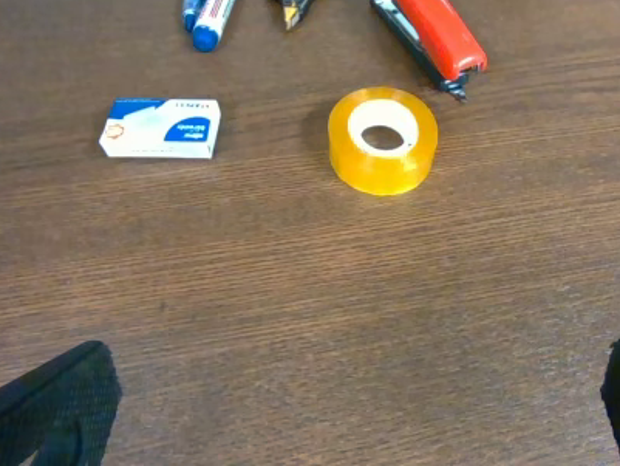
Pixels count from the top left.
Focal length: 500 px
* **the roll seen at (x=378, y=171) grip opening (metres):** 0.05
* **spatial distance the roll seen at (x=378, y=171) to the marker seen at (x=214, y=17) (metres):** 0.14
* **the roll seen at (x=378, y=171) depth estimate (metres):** 0.24
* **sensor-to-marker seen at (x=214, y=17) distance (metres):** 0.29
